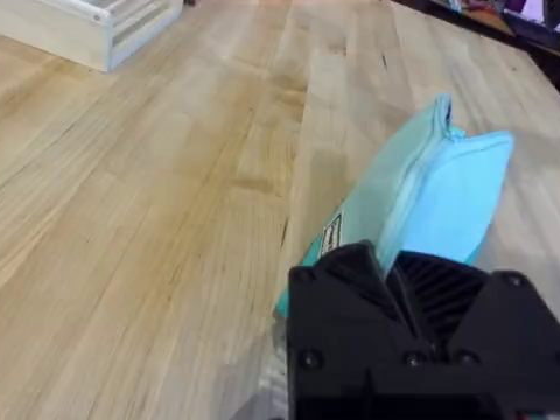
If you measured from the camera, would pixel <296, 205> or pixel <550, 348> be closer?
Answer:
pixel <550, 348>
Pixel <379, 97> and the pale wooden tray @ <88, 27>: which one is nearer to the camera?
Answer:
the pale wooden tray @ <88, 27>
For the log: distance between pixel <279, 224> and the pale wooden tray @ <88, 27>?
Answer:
0.234 m
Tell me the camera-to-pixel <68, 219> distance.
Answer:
0.258 m
